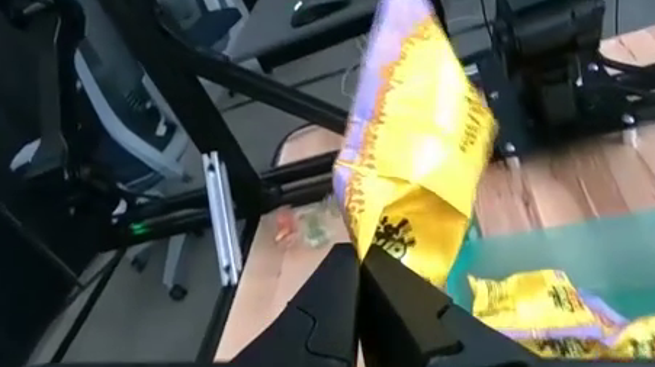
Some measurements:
closest to cam between the surface at x=525, y=343 and the surface at x=185, y=251?
Answer: The surface at x=525, y=343.
Is the separation between the surface at x=379, y=298 and the camera under 2 in? True or false?
Answer: False.
Could you check which is nearer to the camera, the surface at x=462, y=202 or the surface at x=638, y=343?
Answer: The surface at x=462, y=202.
Depth reading at the surface at x=228, y=331 in inches?
Answer: 19 in.
Say the depth of the surface at x=375, y=273. (Unit: inches)
Answer: 3 in.
Say how far the surface at x=375, y=273 is from the surface at x=525, y=343. (Unit: inches)
Answer: 10 in.
Kindly provide the distance between the surface at x=379, y=298 and the surface at x=638, y=343. (Unit: inches)
Answer: 11 in.
Estimate the real-world distance between the surface at x=462, y=202 and the surface at x=228, y=331. (Unit: inches)
Answer: 16 in.
